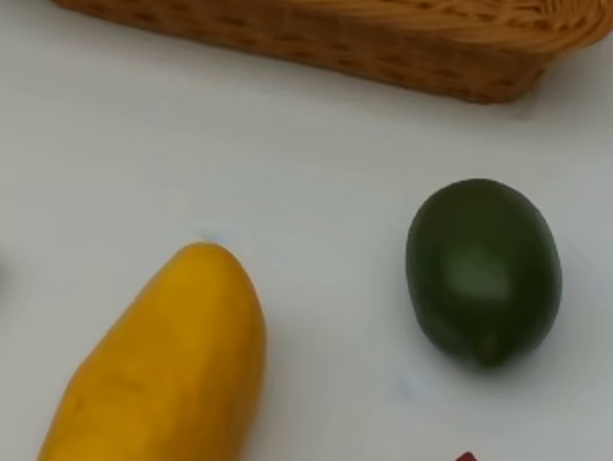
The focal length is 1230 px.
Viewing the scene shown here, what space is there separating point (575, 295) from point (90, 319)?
0.613 ft

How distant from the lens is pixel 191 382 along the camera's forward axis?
382 mm

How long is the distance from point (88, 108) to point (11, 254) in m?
0.084

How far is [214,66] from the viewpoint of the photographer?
56.0 centimetres

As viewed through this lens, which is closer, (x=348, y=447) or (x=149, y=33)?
(x=348, y=447)

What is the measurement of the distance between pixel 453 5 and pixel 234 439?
0.674 ft

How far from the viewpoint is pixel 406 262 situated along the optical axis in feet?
1.485

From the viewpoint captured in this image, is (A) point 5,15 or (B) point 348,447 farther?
(A) point 5,15

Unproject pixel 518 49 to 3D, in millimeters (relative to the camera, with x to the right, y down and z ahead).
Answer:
(86, -74, 496)

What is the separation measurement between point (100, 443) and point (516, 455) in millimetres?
153

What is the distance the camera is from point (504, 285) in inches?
16.71

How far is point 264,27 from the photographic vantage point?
0.541 metres

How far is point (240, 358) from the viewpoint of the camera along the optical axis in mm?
402

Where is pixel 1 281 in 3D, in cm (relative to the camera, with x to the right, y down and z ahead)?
(-11.3, 1.9, 47.6)

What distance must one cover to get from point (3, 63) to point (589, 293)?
0.272 meters

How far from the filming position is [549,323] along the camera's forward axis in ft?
1.449

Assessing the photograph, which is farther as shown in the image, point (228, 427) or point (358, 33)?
point (358, 33)

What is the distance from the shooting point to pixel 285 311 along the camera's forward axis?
0.472m

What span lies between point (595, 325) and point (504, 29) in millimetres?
124

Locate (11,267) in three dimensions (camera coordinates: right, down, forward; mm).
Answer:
(-111, 14, 481)

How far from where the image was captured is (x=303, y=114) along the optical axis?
1.782ft
